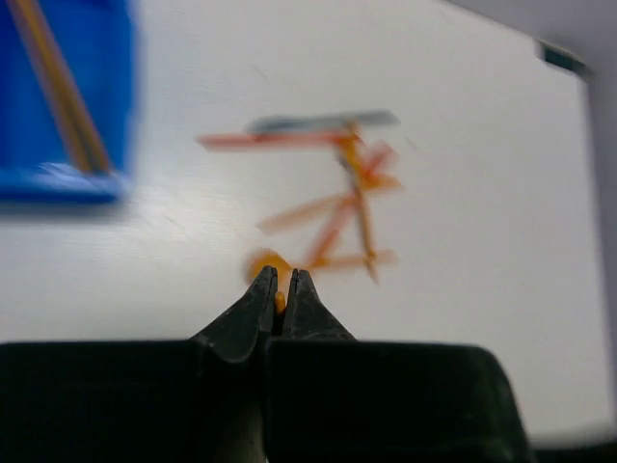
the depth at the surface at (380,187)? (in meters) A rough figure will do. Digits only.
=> 0.45
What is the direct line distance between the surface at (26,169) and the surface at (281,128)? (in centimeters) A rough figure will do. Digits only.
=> 23
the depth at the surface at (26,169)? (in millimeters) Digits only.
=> 303
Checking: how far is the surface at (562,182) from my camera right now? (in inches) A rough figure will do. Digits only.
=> 23
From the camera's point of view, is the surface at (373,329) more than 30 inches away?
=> No.
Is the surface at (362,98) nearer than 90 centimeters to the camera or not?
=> Yes.
